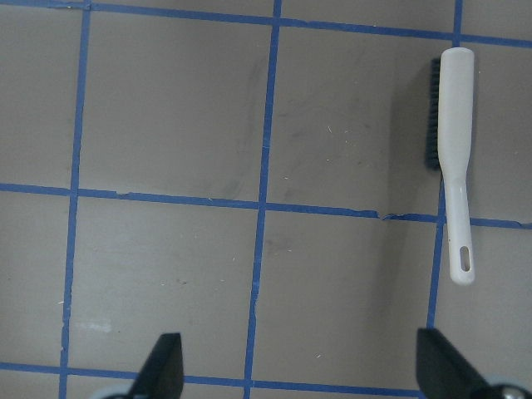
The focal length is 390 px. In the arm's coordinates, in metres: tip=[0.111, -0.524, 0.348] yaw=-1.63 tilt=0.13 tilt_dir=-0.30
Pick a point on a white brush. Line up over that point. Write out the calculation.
White brush: pixel (457, 75)
Spot straight below the gripper: (271, 251)
Error right in the picture ≈ 0.218 m
Error up in the picture ≈ 0.206 m
Picture right, in the arm's axes = (cos(yaw), sin(yaw)) = (cos(-1.63), sin(-1.63)) = (-0.059, -0.998)
Picture up, in the arm's axes = (-sin(yaw), cos(yaw)) = (0.998, -0.059)
Move = error right * picture right + error up * picture up = 0.218 * (-0.059, -0.998) + 0.206 * (0.998, -0.059) = (0.193, -0.230) m
New position = tip + move = (0.111, -0.524) + (0.193, -0.230) = (0.304, -0.754) m
Length of the move = sqrt(0.193^2 + (-0.230)^2) = 0.300 m
Lined up before the move (within 0.02 m)? 0.300 >= 0.02, so no
